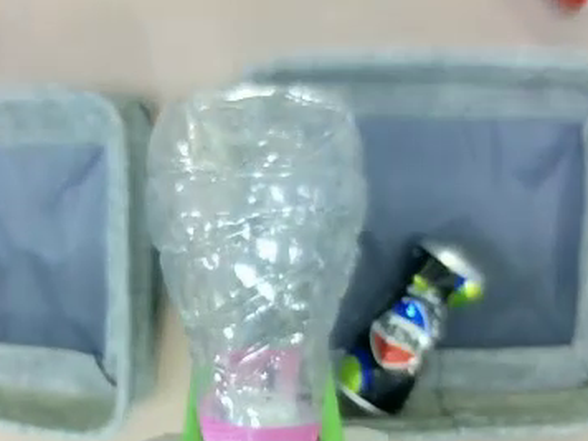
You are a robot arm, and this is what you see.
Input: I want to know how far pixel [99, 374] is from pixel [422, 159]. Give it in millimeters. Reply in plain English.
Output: They're about 278 millimeters apart.
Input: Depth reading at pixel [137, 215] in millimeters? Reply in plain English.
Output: It's about 358 millimeters away.
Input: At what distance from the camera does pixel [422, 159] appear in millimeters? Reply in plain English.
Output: Pixel [422, 159] sits about 405 millimeters away.
